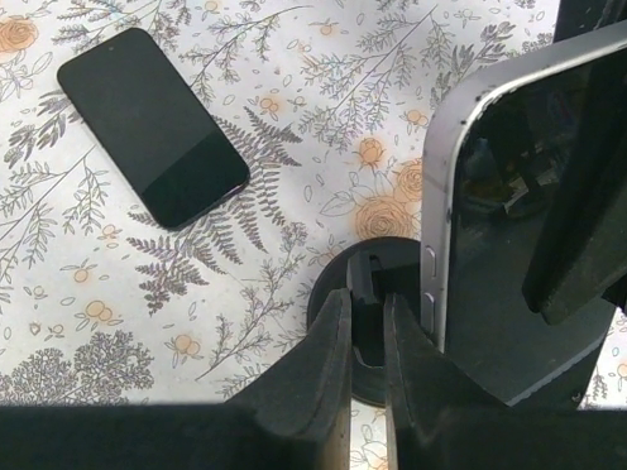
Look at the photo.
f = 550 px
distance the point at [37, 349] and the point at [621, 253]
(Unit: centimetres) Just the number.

34.6

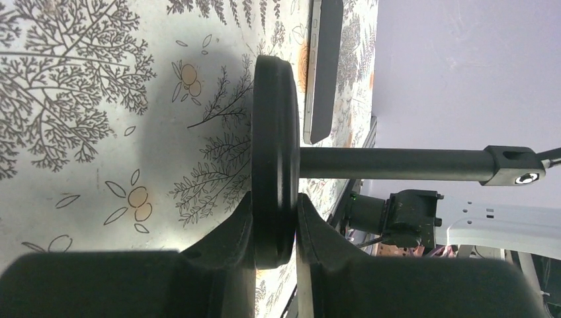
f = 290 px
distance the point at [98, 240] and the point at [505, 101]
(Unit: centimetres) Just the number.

75.2

